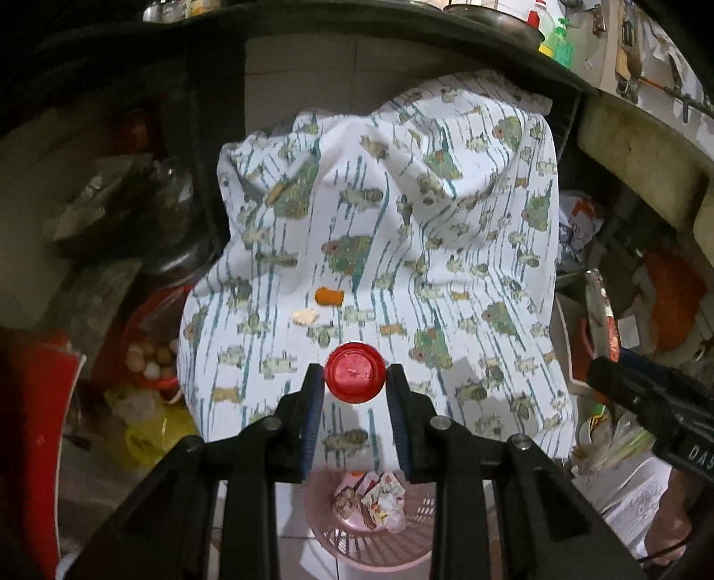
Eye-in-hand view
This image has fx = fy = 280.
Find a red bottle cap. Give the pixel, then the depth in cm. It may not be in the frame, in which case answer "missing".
(x=355, y=372), 12 cm
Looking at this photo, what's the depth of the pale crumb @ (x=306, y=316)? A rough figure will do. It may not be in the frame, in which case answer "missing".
40 cm
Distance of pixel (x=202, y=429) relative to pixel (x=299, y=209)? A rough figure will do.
29 cm
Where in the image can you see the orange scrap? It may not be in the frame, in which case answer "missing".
(x=329, y=295)
